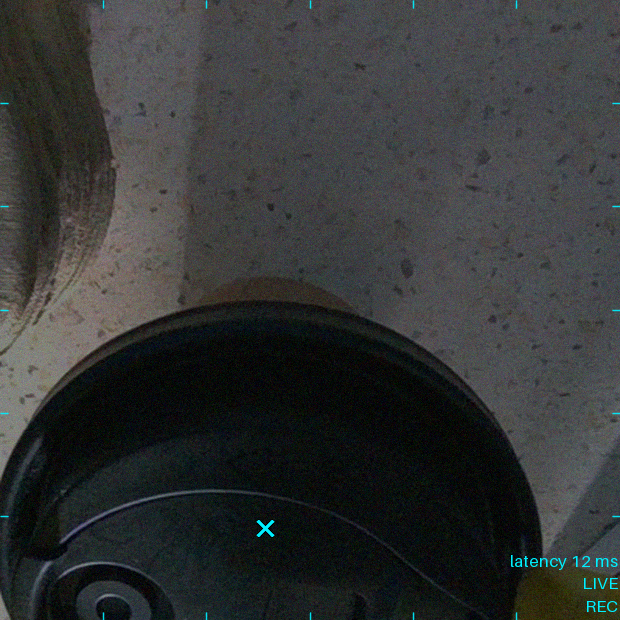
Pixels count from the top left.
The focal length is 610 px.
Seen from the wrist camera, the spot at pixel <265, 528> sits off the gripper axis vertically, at 1.8 cm up.
